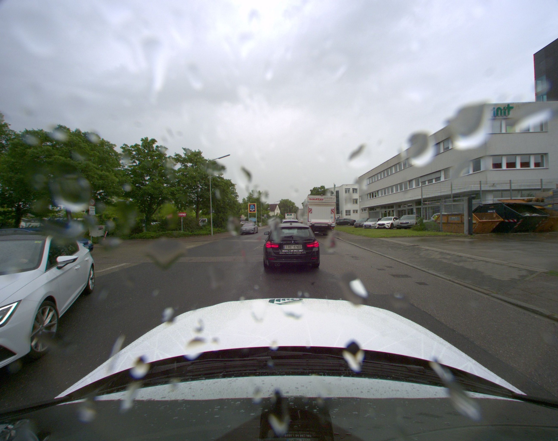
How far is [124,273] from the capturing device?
643cm

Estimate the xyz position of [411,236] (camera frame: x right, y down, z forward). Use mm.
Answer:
(8933, 1163, 14460)

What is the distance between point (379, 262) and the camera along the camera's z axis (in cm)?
756

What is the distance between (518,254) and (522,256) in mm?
426

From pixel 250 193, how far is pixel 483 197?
182 ft

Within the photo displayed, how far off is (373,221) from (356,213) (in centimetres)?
4517

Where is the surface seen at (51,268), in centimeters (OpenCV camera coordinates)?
(-322, 68, 291)

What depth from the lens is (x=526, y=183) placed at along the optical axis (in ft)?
68.7

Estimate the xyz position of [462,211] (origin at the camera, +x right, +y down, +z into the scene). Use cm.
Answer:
(1200, -53, 1392)

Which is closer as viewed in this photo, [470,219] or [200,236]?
[470,219]

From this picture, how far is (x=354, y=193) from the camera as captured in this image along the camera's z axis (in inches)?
2780

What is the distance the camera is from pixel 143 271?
6.73 metres

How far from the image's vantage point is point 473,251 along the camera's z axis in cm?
827

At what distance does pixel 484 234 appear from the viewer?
1428cm

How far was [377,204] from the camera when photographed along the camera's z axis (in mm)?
42154

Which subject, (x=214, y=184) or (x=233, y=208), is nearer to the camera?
(x=214, y=184)

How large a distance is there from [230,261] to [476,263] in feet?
27.3

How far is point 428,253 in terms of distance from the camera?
28.9ft

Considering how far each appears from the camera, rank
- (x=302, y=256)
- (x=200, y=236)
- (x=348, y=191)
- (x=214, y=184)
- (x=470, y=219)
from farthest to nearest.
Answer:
(x=348, y=191)
(x=214, y=184)
(x=200, y=236)
(x=470, y=219)
(x=302, y=256)

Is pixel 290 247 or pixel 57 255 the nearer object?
pixel 57 255

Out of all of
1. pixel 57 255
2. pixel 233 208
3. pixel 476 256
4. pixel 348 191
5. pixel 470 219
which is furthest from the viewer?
pixel 348 191

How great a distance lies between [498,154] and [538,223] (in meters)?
11.2

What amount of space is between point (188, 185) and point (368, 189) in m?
41.7
